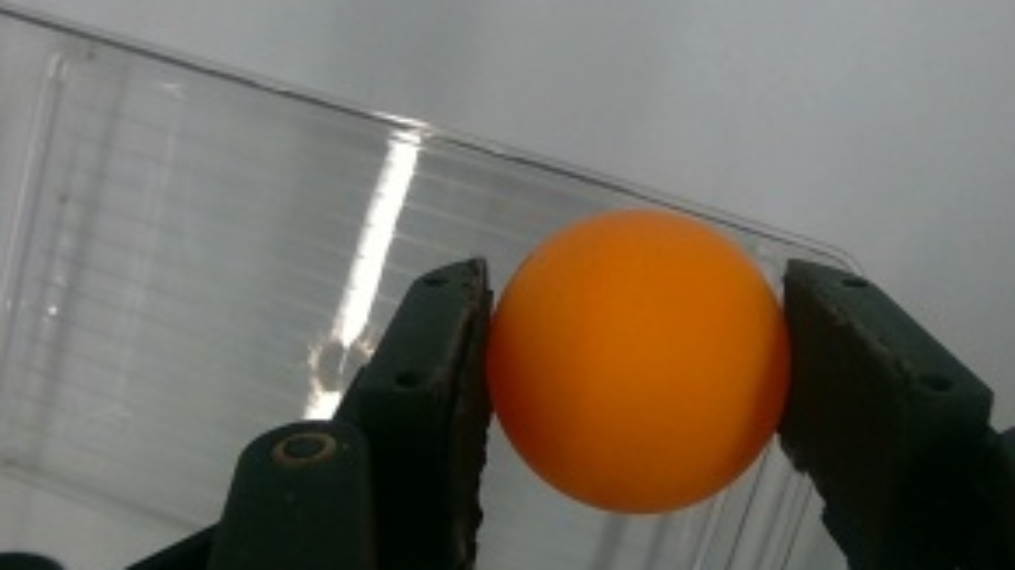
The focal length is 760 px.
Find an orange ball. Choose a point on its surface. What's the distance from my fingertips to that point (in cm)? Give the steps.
Where the fingertips would meet: pixel (635, 323), depth ≈ 11.4 cm
Orange ball: pixel (638, 361), depth ≈ 7.8 cm
Ahead = object depth - fingertip depth = 7.8 - 11.4 = -3.6 cm
Right of the fingertips ≈ -0.3 cm
Down from the fingertips ≈ 0.2 cm
Distance = sqrt(ahead^2 + right^2 + down^2) = sqrt((-3.6)^2 + (-0.3)^2 + 0.2^2) = 3.6 cm
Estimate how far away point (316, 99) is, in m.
0.244
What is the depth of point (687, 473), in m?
0.080
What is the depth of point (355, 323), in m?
0.248
